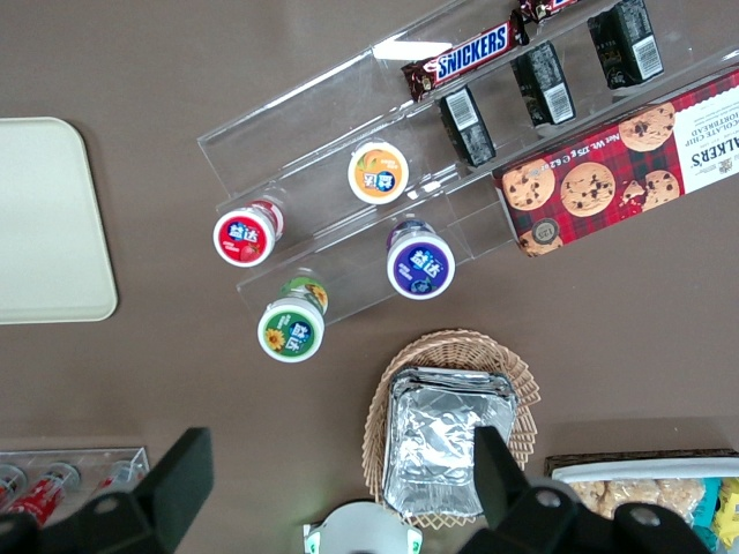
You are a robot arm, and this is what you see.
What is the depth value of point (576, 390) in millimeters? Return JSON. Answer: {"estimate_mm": 654}
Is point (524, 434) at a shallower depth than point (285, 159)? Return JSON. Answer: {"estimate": false}
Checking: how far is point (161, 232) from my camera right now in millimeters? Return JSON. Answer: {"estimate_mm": 586}
